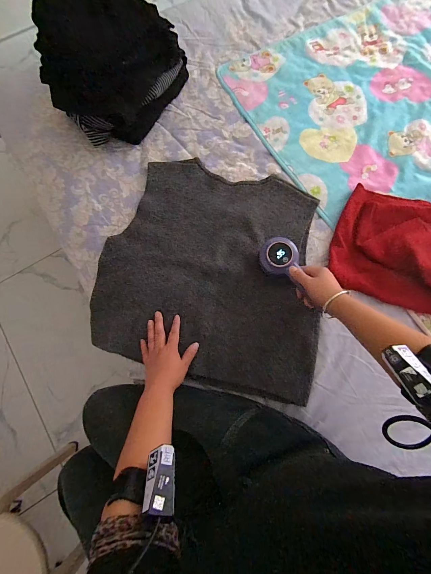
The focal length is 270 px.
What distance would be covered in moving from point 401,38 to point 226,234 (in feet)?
2.693

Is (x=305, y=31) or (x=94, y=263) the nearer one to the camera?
(x=94, y=263)

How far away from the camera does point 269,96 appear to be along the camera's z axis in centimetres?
71.6

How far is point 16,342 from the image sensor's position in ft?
3.458

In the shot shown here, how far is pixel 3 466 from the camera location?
899 mm

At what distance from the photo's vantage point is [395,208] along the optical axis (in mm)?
600

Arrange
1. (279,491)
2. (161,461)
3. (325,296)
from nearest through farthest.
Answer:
1. (161,461)
2. (279,491)
3. (325,296)

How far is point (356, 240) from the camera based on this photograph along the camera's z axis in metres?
0.599

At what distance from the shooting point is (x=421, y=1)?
2.724 feet

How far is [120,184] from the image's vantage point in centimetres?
64.0

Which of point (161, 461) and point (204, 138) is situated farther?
point (204, 138)

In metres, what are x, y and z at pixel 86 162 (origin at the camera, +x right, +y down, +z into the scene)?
(-0.312, -0.304, 0.650)

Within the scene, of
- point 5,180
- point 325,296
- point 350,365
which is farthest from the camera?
point 5,180

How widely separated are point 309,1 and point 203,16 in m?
0.344

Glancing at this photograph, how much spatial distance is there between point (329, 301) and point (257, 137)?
0.474 meters

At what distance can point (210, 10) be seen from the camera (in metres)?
0.801

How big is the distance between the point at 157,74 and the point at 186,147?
157 mm

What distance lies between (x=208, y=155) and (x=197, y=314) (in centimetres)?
40.1

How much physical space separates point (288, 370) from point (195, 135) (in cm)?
60.8

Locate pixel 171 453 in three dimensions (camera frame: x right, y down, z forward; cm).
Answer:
(-5.3, 20.3, 32.7)

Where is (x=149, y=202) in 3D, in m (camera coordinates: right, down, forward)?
(-0.154, -0.197, 0.622)

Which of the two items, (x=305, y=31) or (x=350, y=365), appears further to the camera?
(x=305, y=31)

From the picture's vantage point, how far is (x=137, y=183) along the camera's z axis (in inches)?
25.30
